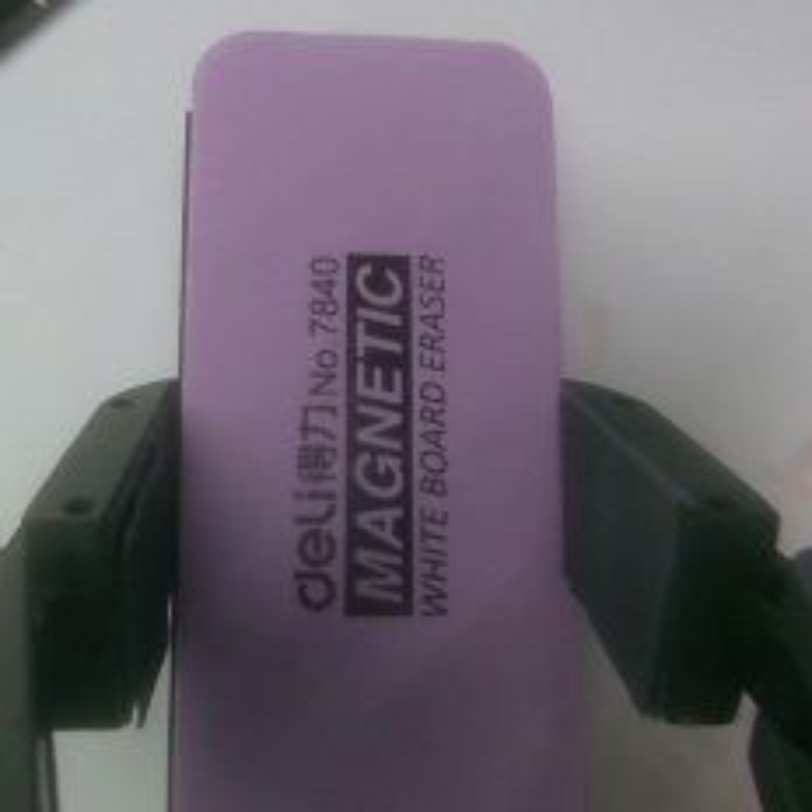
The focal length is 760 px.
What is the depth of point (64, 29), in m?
0.137
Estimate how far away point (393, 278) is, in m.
0.090
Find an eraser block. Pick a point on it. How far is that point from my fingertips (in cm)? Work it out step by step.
Where the fingertips would meet: pixel (359, 442), depth ≈ 11.4 cm
Eraser block: pixel (379, 687), depth ≈ 8.5 cm
Ahead = object depth - fingertip depth = 8.5 - 11.4 = -2.9 cm
Right of the fingertips ≈ 0.0 cm
Down from the fingertips ≈ 2.6 cm
Total distance = sqrt(ahead^2 + right^2 + down^2) = sqrt((-2.9)^2 + 0.0^2 + 2.6^2) = 3.9 cm
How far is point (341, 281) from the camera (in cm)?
9.0
